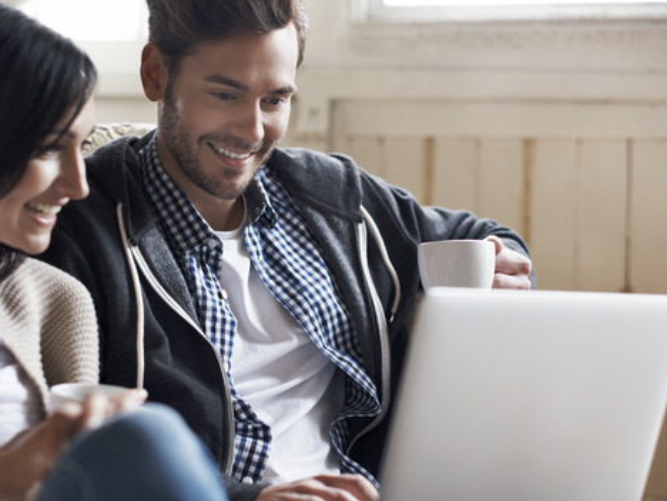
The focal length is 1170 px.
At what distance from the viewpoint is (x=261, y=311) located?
171 centimetres

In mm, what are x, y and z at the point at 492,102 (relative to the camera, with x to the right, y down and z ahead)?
(351, -327, 2586)

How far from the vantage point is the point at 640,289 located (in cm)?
253

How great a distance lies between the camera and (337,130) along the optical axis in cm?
265

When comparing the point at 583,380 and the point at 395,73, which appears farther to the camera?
the point at 395,73

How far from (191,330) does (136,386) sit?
0.38 ft

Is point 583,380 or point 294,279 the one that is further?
point 294,279

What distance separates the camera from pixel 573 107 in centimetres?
255

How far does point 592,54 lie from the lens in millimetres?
2550

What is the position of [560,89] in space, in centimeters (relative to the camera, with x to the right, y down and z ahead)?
(49, -35, 255)

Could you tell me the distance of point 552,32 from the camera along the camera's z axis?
2.56m

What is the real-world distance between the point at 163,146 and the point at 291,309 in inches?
12.2

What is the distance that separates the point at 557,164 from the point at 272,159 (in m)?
0.90

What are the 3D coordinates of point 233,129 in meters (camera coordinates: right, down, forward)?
(-0.14, -0.17, 1.67)

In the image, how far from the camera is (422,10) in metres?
2.67

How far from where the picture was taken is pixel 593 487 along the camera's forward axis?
1.19 metres

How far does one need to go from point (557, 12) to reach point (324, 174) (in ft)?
3.18

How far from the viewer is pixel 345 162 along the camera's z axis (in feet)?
6.34

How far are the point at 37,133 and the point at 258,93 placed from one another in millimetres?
526

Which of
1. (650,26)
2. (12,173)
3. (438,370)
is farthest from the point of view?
(650,26)

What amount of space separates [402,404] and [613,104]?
1.68m

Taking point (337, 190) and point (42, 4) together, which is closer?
point (337, 190)

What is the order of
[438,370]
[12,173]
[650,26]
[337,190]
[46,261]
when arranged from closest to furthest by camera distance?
1. [438,370]
2. [12,173]
3. [46,261]
4. [337,190]
5. [650,26]
